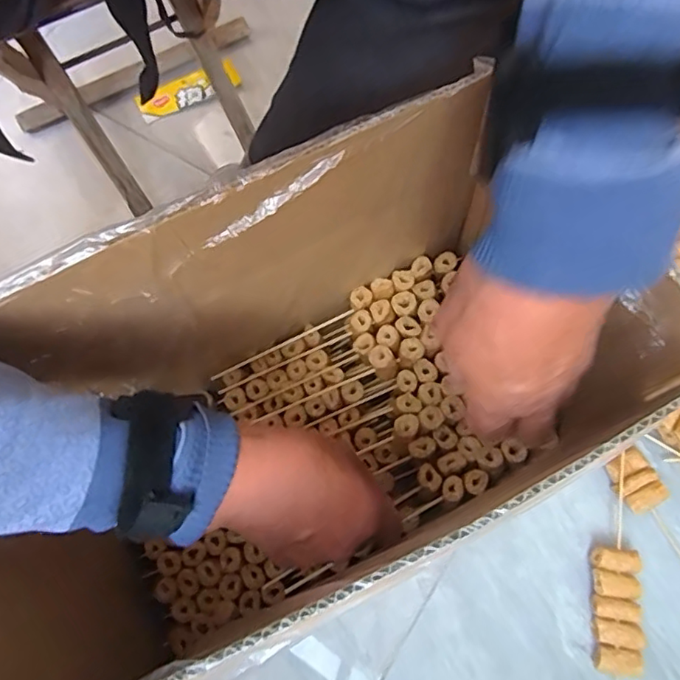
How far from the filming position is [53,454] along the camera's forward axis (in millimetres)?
246

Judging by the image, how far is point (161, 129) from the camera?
28.70 inches

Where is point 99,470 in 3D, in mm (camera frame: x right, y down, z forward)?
(-107, 58, 255)

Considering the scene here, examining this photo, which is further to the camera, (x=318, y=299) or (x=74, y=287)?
(x=318, y=299)

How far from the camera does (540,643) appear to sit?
19.70 inches

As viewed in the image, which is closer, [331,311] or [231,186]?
[231,186]

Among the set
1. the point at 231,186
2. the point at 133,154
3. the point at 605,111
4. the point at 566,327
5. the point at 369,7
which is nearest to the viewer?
the point at 605,111

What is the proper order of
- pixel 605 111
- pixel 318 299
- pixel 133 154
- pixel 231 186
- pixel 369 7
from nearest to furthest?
1. pixel 605 111
2. pixel 231 186
3. pixel 369 7
4. pixel 318 299
5. pixel 133 154

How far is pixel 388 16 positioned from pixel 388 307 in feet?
0.704

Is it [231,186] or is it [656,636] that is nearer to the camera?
[231,186]

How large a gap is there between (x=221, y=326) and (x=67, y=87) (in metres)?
0.337

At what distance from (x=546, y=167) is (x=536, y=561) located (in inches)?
17.07

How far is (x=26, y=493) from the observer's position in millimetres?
243

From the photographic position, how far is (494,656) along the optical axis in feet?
1.632

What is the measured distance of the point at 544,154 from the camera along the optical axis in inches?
7.80

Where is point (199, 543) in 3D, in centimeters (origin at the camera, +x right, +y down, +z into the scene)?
(-11.3, 16.4, 46.2)

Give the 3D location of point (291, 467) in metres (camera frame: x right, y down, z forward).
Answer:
(-0.025, 0.067, 0.302)

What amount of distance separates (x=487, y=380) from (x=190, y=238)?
0.173m

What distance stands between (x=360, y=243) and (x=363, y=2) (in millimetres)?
147

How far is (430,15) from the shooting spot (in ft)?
1.042

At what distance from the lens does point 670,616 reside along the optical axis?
0.498 metres

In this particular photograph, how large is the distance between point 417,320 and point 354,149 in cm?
18.9

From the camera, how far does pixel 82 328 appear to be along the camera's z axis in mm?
333
